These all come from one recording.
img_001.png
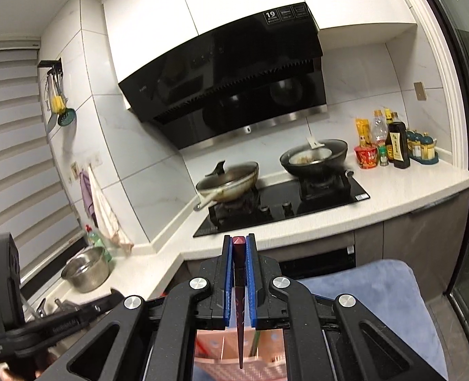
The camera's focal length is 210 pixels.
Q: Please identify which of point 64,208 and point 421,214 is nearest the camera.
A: point 421,214
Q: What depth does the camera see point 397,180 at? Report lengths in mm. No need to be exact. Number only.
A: 715
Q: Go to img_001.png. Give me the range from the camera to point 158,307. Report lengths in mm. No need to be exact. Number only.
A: 71
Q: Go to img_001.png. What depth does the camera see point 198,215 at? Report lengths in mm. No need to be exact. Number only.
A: 1160
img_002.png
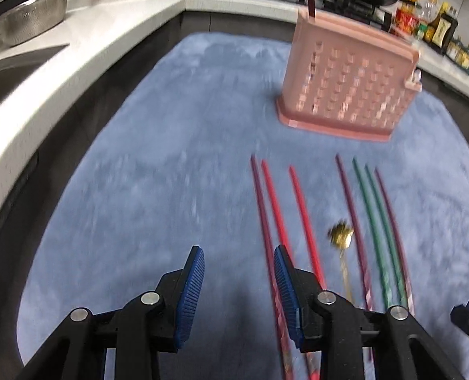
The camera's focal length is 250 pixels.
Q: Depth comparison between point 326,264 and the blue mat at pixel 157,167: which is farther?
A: blue mat at pixel 157,167
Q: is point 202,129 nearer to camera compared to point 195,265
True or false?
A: False.
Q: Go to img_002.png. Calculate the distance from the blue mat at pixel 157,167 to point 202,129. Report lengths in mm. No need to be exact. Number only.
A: 77
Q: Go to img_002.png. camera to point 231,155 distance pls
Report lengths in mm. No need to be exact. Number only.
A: 276
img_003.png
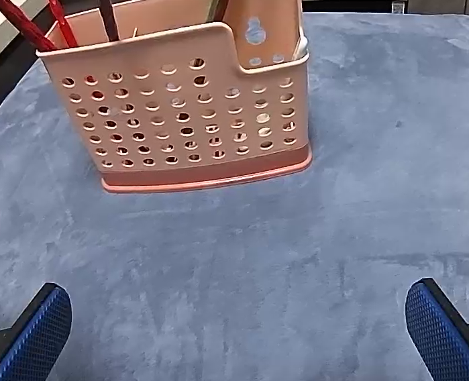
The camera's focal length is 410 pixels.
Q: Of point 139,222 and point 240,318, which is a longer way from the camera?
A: point 139,222
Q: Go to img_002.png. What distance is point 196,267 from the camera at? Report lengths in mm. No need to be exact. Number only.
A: 109
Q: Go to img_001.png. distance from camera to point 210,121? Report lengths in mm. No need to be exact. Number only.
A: 1081
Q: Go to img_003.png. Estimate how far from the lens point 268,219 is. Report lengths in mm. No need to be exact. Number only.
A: 319
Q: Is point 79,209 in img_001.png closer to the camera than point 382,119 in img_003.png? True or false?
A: False.
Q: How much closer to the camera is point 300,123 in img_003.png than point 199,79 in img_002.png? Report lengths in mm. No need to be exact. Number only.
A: 48
